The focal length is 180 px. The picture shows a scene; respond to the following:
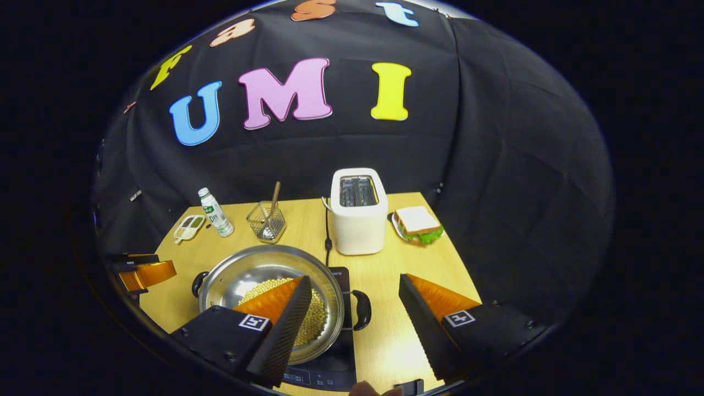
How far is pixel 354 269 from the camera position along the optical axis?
0.405 metres

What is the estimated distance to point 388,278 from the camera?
0.377 meters

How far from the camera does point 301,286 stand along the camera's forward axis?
120mm

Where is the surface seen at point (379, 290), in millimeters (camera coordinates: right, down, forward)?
(61, 225, 349)

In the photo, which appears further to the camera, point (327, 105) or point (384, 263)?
point (327, 105)

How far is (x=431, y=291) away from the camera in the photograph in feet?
0.332

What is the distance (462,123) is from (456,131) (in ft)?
0.197

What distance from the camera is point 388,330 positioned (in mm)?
258

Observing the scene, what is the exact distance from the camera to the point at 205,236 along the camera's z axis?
0.498 m

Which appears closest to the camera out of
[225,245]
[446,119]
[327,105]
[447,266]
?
[447,266]

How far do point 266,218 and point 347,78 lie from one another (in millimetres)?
626

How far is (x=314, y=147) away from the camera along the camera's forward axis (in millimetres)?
674

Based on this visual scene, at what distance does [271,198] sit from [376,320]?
75.0 cm

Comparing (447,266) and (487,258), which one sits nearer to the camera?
(447,266)

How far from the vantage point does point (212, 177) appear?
2.161 feet

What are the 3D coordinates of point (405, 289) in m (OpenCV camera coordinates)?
(0.042, 0.078, 0.120)

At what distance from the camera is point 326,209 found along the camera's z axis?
0.620 m

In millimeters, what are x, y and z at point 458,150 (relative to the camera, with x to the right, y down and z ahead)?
(540, -301, 748)

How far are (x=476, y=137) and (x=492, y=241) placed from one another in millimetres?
599

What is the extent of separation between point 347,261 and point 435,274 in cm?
22.6

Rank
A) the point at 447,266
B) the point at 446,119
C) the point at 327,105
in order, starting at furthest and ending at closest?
the point at 446,119, the point at 327,105, the point at 447,266

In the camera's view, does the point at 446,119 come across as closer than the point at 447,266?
No

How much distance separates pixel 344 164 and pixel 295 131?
26.3cm
